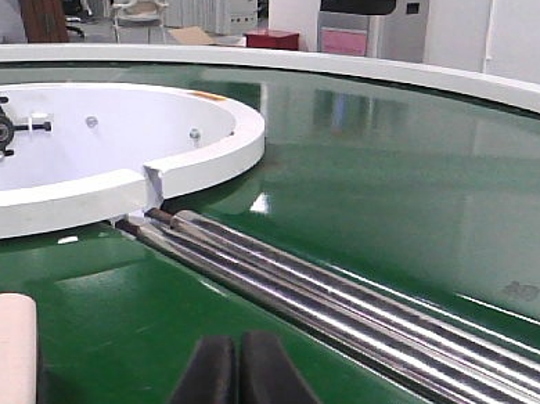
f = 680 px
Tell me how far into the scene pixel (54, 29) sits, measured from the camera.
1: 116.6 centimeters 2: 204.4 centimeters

2: 204.4 centimeters

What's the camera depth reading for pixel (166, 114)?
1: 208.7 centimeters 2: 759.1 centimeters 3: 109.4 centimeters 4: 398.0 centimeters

3: 109.4 centimeters

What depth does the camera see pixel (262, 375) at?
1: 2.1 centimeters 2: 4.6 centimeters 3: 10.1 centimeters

3: 10.1 centimeters

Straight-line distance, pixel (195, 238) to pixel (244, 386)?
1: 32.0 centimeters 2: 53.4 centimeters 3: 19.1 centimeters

2: 53.4 centimeters

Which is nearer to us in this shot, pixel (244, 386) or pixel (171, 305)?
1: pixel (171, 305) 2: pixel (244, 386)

2: pixel (244, 386)

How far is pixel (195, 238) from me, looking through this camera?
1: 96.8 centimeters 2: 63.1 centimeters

2: 63.1 centimeters

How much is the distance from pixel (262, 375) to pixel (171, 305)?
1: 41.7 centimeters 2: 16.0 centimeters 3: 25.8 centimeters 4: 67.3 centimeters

1: 41.7 centimeters

